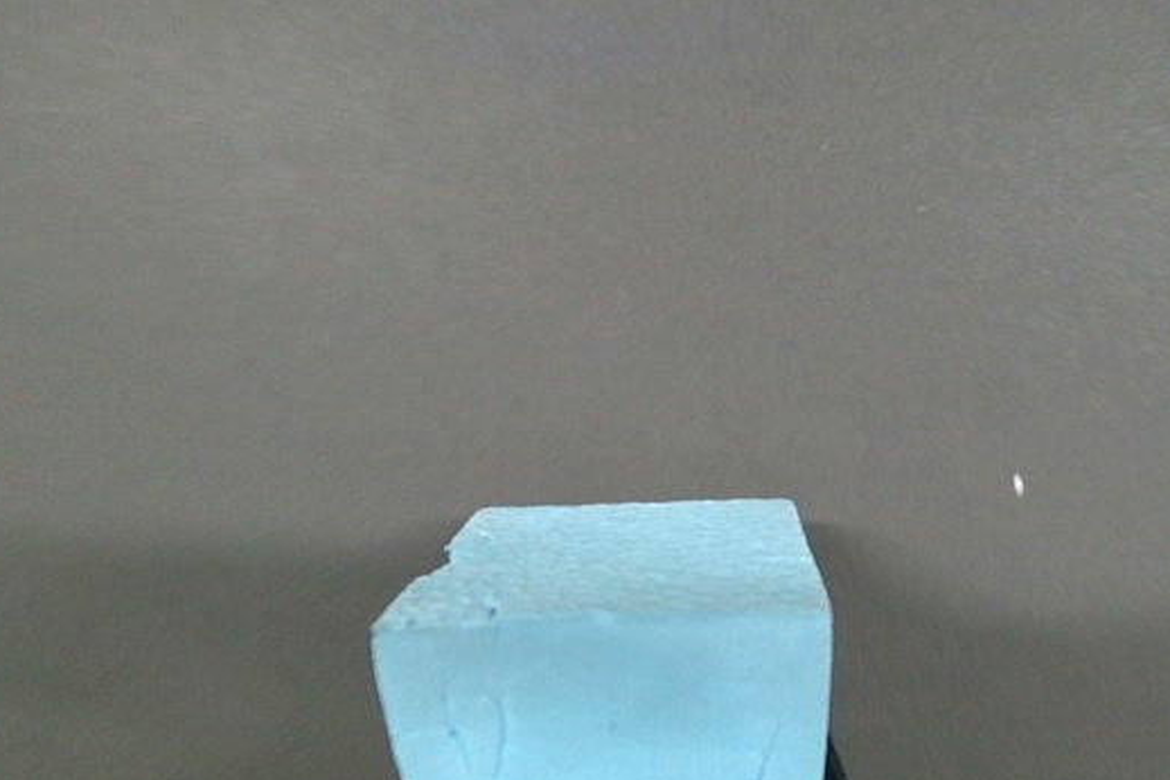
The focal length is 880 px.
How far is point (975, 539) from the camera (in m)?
0.184
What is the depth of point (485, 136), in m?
0.183
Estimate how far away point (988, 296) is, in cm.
18.0
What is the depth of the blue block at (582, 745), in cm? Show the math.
Real size ≈ 5.5 cm
Edges: (393, 745), (826, 745)
Size in the image = 826 - 393 = 433 px
Depth = focal length · real size / size in the image = 880 · 5.5 / 433 = 11.2 cm
